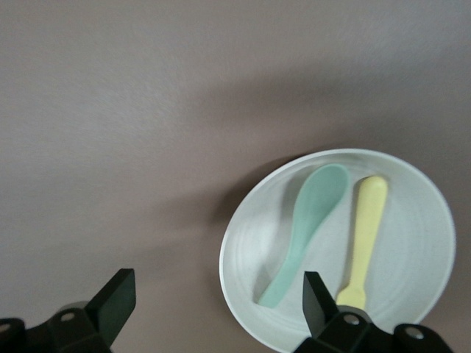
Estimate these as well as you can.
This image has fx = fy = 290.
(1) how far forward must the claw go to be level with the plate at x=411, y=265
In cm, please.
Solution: About 10.0 centimeters.
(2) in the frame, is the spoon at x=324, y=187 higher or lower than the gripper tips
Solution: Higher.
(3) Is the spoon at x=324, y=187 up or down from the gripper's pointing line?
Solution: Up.
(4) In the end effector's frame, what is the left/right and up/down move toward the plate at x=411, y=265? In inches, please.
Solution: Right by 6.8 inches, down by 1.1 inches.
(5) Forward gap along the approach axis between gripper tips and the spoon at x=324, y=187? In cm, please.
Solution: About 7.4 centimeters.
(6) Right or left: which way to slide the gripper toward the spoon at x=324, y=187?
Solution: Right.
